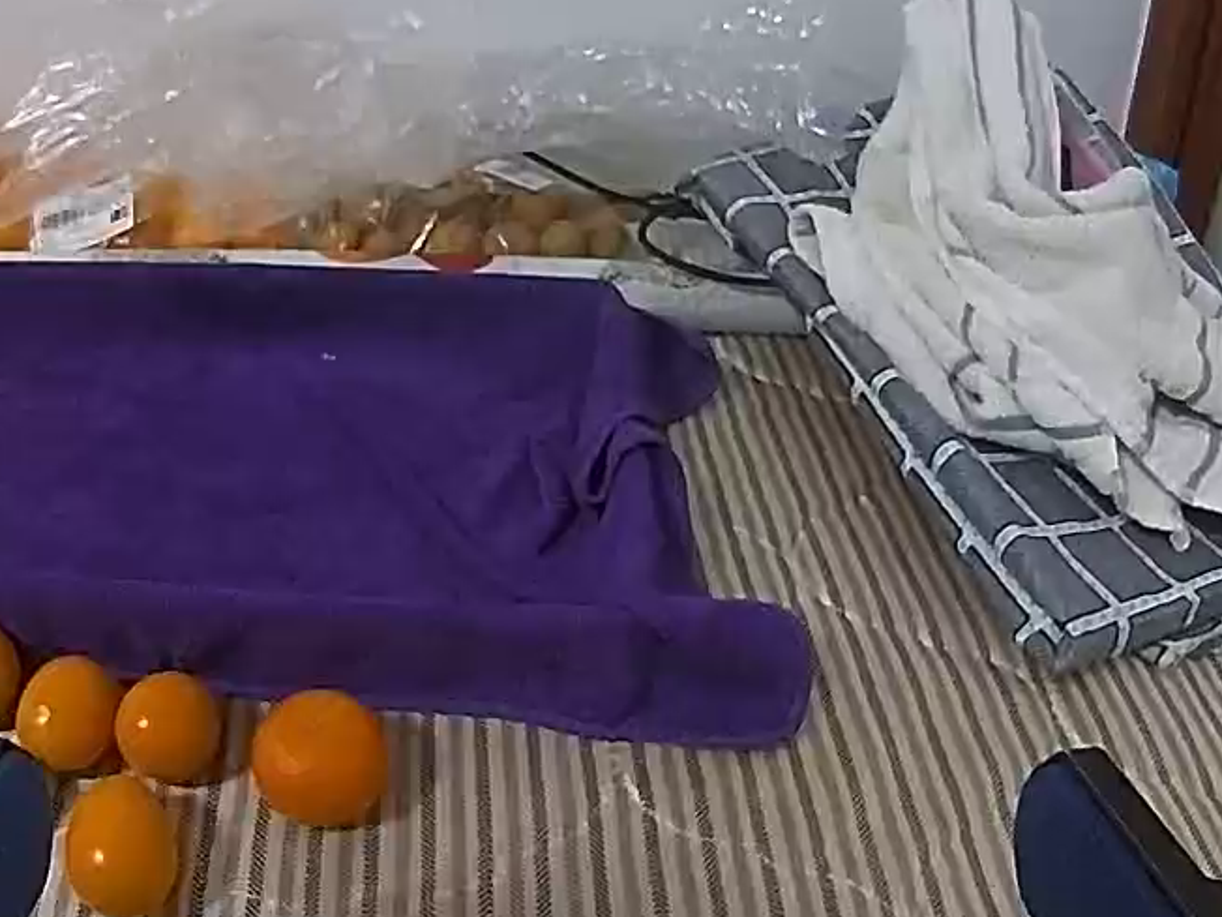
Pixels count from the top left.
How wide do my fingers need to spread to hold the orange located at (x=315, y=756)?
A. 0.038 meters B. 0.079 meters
A. 0.038 meters
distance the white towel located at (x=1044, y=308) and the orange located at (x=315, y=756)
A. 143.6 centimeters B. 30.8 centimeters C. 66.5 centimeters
B. 30.8 centimeters
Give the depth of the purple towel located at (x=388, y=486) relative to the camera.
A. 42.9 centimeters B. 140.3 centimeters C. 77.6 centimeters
A. 42.9 centimeters
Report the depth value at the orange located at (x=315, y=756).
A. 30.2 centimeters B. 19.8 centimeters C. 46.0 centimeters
A. 30.2 centimeters
